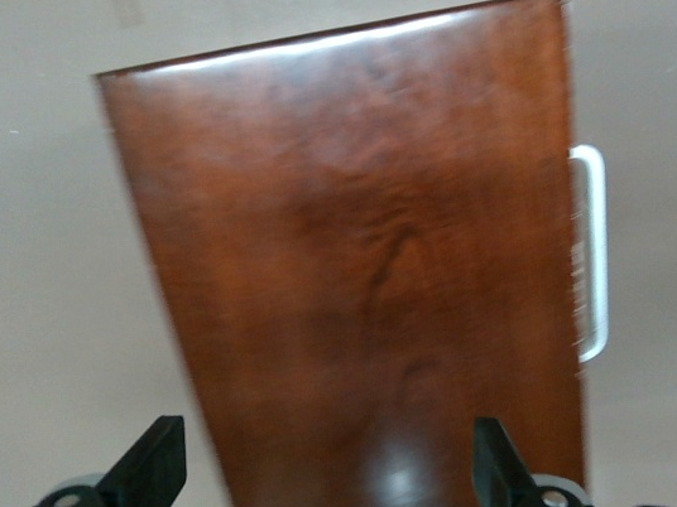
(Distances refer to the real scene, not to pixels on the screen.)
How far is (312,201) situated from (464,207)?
0.088 m

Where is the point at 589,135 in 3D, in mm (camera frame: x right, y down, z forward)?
(244, -115, 461)

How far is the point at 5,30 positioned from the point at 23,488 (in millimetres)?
529

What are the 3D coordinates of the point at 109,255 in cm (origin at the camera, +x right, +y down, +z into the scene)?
(-24.1, 0.2, 52.5)

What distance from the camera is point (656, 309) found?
20.33 inches

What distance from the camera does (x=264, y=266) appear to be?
29.7 cm

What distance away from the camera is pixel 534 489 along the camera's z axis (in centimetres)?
10.8

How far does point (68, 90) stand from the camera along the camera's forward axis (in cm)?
47.4

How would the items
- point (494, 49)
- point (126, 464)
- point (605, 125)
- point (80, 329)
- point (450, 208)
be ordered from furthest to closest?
point (80, 329) → point (605, 125) → point (450, 208) → point (494, 49) → point (126, 464)

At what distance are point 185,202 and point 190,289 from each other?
54 mm

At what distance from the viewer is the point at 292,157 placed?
10.84 inches

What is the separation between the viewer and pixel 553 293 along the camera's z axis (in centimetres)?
29.3

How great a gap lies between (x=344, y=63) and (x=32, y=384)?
21.21 inches

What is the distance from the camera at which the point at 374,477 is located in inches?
13.47

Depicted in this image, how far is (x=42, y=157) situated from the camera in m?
0.495

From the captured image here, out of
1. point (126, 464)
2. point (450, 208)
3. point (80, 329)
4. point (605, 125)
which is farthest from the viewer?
point (80, 329)

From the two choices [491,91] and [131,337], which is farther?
[131,337]

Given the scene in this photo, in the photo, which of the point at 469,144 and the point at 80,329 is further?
the point at 80,329

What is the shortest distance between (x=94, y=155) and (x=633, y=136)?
0.532 meters

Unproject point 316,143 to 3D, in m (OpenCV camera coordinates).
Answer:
(-0.012, -0.062, 0.272)

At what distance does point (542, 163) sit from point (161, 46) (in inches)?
14.42

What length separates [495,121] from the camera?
26.4 centimetres
